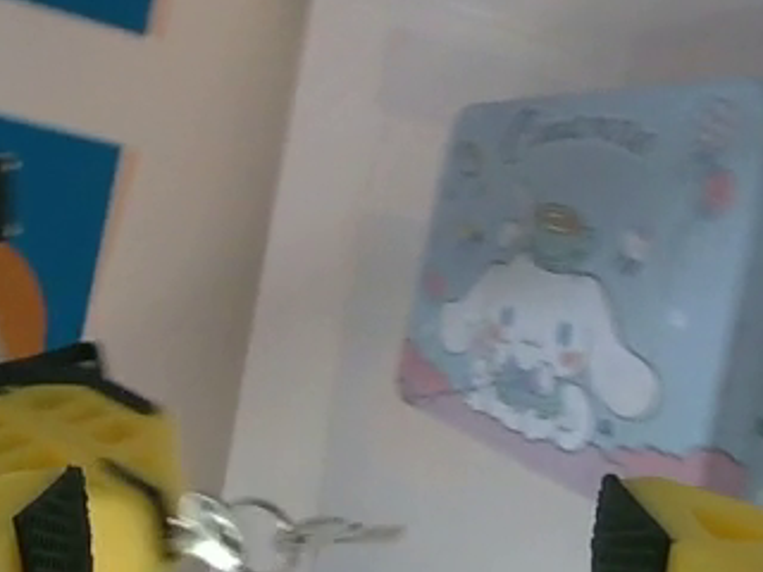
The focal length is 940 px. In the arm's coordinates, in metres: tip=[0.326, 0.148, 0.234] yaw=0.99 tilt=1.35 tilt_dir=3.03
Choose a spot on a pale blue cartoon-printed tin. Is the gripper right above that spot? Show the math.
Pale blue cartoon-printed tin: at (671, 277)
Spot straight below the gripper: right of the image
Error right in the image ≈ -0.085 m
Error up in the image ≈ 0.102 m
Image right, in the arm's axes = (cos(yaw), sin(yaw)) = (cos(0.99), sin(0.99)) = (0.549, 0.836)
Image up, in the arm's axes = (-sin(yaw), cos(yaw)) = (-0.836, 0.549)
Move = error right × image right + error up × image up = -0.085 × (0.549, 0.836) + 0.102 × (-0.836, 0.549) = (-0.132, -0.015) m
Target = tip + move = (0.326, 0.148) + (-0.132, -0.015) = (0.194, 0.133) m
Length of the move = √((-0.132)² + (-0.015)²) = 0.133 m
Lined up (within 0.02 m)? 0.133 ≥ 0.02, so no
